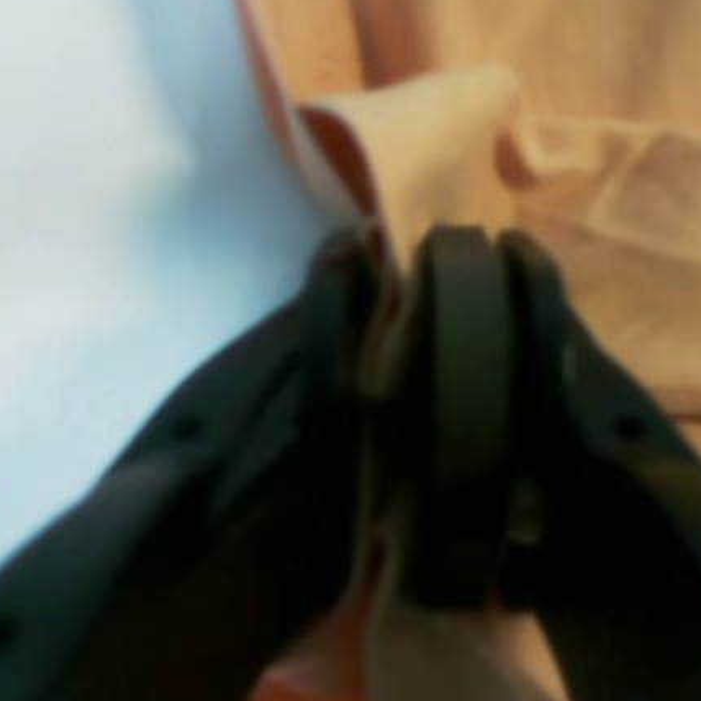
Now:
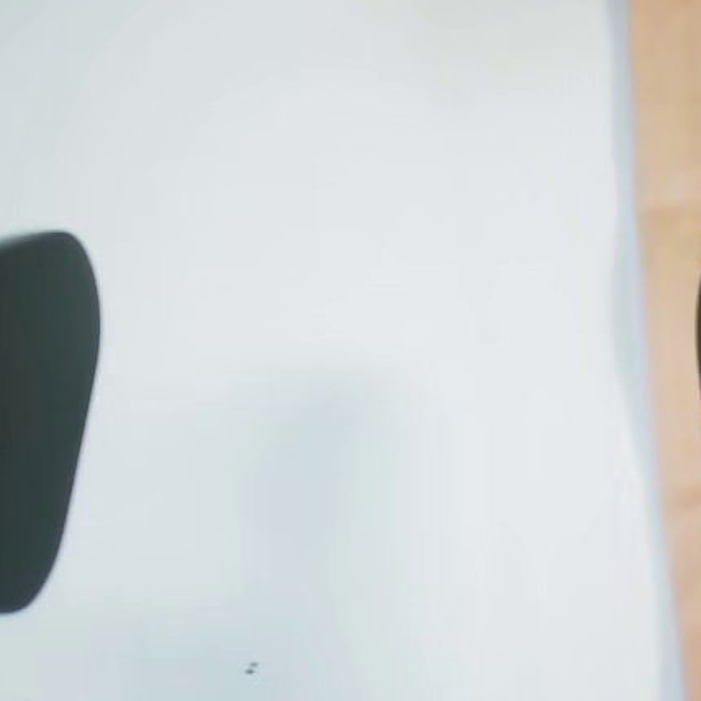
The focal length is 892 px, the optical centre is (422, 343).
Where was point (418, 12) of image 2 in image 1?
out of view
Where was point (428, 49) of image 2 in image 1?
out of view
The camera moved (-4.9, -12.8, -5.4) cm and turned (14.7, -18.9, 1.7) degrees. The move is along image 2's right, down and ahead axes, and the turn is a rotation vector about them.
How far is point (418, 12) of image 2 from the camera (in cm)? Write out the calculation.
Same point in image 1: out of view, so can't triangulate
Depth ~ 22.3 cm
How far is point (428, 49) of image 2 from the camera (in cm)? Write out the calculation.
Same point in image 1: out of view, so can't triangulate
Depth ~ 22.0 cm
